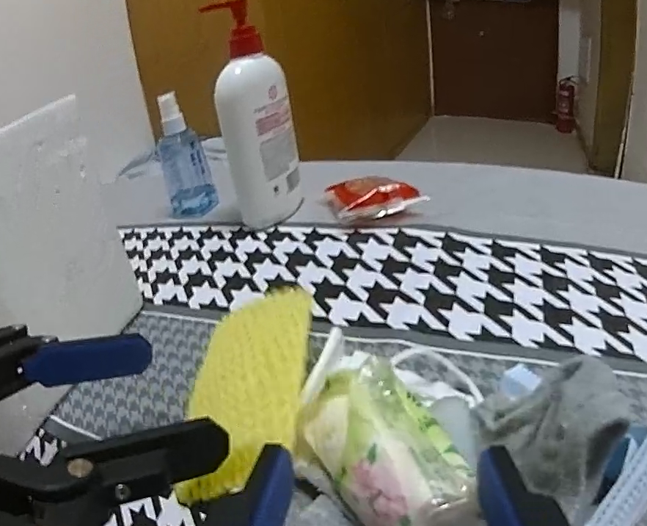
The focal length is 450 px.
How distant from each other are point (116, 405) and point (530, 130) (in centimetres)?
355.2

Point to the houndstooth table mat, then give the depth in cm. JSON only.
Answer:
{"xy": [530, 288], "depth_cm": 26.1}

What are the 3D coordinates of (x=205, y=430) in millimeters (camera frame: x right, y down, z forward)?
(-35, 47, 122)

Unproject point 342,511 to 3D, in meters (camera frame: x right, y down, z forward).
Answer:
(0.005, 0.090, 0.147)

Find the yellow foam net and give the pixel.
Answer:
(259,383)

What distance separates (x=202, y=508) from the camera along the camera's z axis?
168 millimetres

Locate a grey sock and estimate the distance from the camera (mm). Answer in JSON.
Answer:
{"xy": [558, 420], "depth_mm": 111}

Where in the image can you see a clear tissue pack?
(389, 472)

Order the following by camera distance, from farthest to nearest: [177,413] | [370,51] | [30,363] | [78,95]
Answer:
[370,51] > [78,95] > [177,413] > [30,363]

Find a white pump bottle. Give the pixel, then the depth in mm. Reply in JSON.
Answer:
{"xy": [259, 133], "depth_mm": 350}

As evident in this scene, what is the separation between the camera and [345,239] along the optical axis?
348 millimetres

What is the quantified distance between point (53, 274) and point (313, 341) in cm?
16.5

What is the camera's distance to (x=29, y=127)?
0.21 metres

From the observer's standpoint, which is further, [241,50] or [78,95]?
[78,95]

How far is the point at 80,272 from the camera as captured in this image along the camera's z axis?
0.843 ft

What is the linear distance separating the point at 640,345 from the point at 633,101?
1853 mm

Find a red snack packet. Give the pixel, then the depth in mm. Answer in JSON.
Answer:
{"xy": [372, 198], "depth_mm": 353}

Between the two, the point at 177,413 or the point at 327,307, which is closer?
the point at 177,413

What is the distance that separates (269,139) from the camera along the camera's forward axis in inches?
14.20

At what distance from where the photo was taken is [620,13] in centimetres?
179.5

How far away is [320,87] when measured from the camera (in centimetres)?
172.4

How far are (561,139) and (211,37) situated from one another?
8.668 feet

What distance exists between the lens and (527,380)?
0.18 meters
